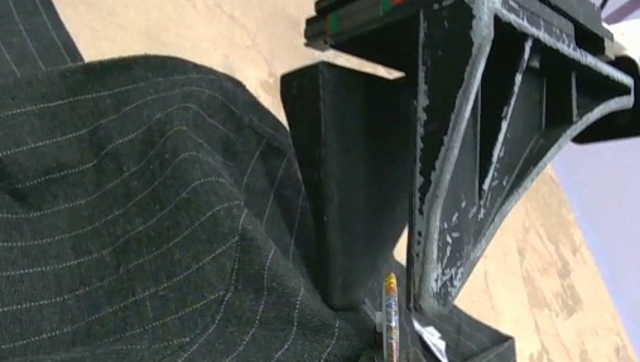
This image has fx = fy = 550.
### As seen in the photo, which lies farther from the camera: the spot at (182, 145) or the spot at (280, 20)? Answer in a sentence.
It's the spot at (280, 20).

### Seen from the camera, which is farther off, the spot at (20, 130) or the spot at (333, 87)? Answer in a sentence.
That would be the spot at (20, 130).

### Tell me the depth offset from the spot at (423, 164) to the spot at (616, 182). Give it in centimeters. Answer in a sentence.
The spot at (616, 182) is 43.6 cm farther back.

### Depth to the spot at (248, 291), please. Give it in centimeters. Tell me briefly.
Depth: 19.5 cm.

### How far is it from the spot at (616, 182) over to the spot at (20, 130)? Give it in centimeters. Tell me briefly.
~57.0 cm

